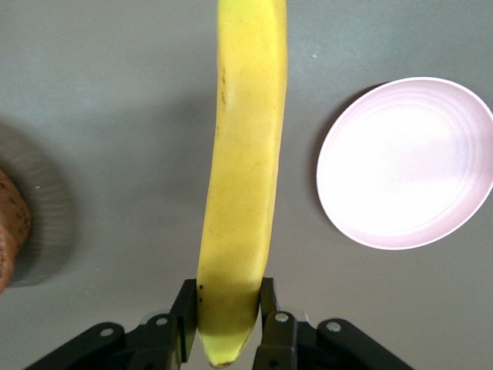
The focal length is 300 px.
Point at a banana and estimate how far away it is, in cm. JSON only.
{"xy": [252, 48], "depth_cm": 13.6}
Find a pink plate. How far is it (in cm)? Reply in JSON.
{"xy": [404, 167], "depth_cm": 34.3}
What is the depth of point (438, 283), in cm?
39.8
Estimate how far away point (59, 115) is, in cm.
34.9
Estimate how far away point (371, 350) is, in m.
0.095
